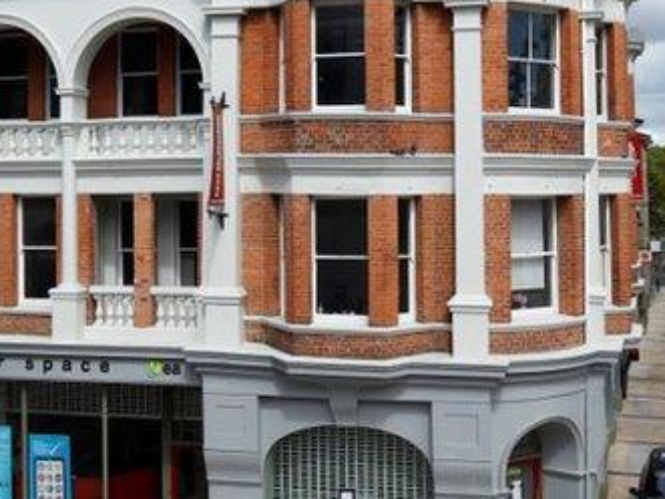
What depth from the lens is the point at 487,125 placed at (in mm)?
20055

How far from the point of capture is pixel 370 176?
776 inches

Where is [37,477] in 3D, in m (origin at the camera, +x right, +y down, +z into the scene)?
(-5.91, 4.55, 21.97)

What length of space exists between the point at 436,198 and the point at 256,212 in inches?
130

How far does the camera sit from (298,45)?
19.7 metres

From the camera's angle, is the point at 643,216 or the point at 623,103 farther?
the point at 643,216

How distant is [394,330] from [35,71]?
387 inches

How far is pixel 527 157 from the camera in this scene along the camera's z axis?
20.4m

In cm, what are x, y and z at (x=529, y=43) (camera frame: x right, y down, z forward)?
(360, -381, 2080)

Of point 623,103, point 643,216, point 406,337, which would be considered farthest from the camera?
point 643,216

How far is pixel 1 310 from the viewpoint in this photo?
72.2 feet

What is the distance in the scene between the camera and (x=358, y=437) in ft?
66.7

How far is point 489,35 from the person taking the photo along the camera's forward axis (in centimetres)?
2009

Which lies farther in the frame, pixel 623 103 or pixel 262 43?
pixel 623 103

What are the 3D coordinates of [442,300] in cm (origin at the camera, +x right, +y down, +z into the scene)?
(192, 89, 1990)

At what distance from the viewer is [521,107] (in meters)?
20.7

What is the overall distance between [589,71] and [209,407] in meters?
9.66

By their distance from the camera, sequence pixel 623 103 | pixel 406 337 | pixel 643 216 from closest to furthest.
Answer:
pixel 406 337, pixel 623 103, pixel 643 216

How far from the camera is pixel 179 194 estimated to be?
70.7 ft

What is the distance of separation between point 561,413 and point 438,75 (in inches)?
254

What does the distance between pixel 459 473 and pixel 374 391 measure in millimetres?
1991

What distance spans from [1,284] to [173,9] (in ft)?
21.4
